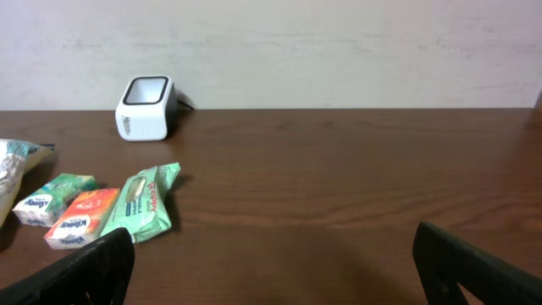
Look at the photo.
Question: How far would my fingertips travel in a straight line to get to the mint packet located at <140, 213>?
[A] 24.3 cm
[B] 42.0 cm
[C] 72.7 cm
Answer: A

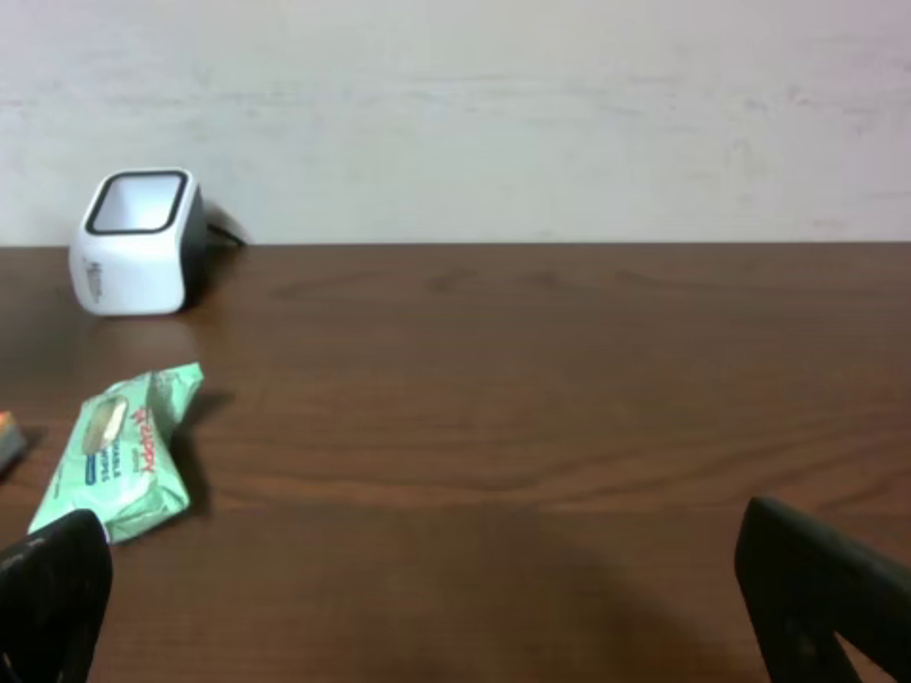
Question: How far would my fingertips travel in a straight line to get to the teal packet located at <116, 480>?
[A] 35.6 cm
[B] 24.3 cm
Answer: B

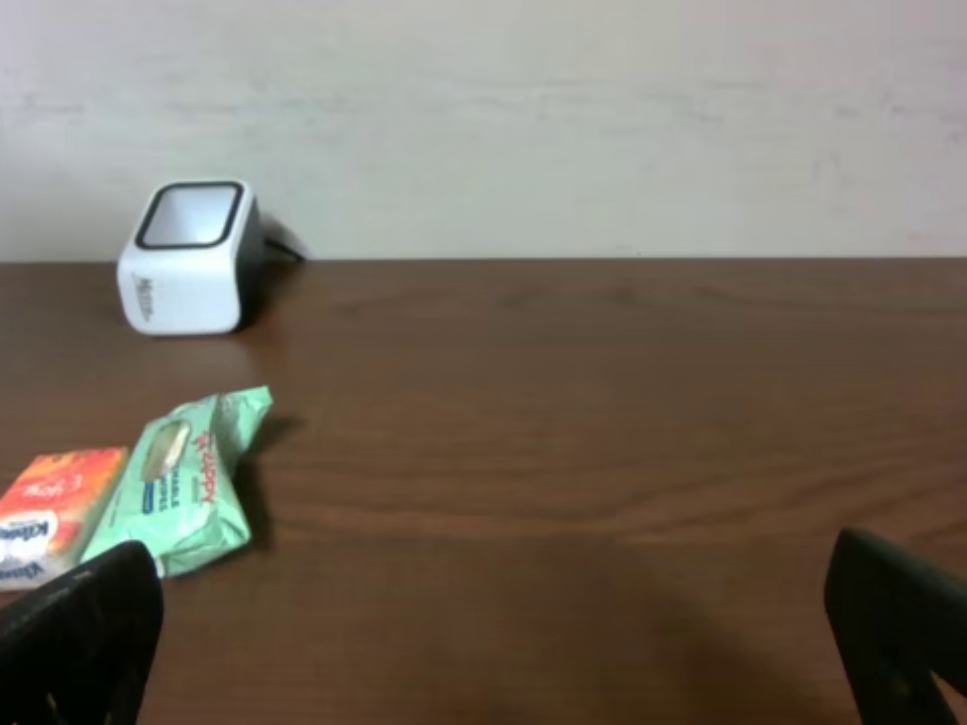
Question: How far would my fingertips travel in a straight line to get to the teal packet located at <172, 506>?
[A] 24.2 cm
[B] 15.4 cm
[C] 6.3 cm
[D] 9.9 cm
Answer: A

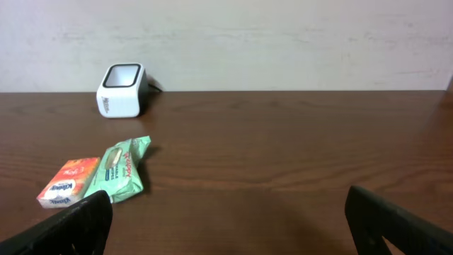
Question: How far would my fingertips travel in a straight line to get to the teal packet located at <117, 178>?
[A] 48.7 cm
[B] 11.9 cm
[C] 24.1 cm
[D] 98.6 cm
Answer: C

